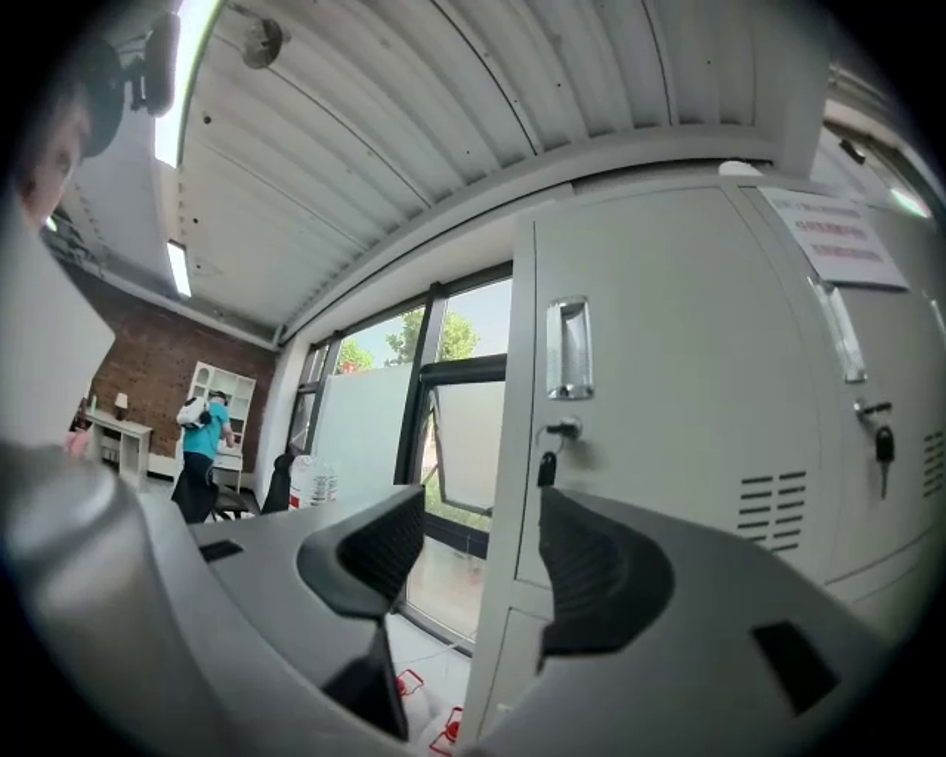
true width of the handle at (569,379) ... 0.040 m.
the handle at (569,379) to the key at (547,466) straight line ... 0.078 m.
